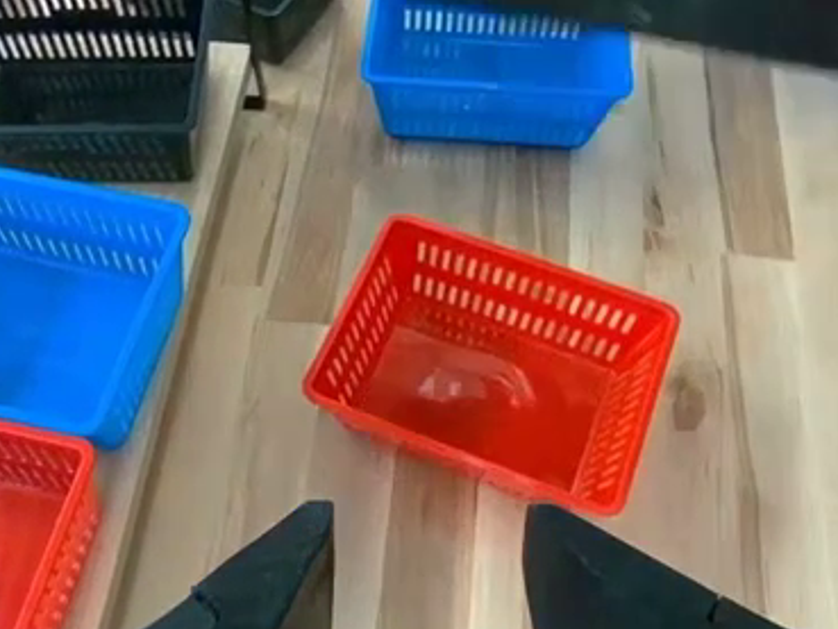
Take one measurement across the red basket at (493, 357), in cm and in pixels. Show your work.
Actual span ~ 15.3 cm
Opposite edges: (341, 310), (650, 418)
Apparent span = sqrt((650 - 341)**2 + (418 - 310)**2) = 327 px
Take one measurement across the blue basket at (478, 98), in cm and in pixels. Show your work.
Actual span ~ 15.4 cm
Opposite edges: (362, 63), (631, 79)
Apparent span = sqrt((631 - 362)**2 + (79 - 63)**2) = 269 px
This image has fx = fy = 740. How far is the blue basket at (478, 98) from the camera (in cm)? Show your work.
Depth = focal length * actual span / apparent span = 740 * 15.4 / 269 = 42.4 cm
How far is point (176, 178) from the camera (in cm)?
40.7
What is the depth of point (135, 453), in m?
0.342
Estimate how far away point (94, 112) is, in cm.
45.5
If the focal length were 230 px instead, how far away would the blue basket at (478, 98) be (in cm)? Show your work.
Depth = focal length * actual span / apparent span = 230 * 15.4 / 269 = 13.2 cm
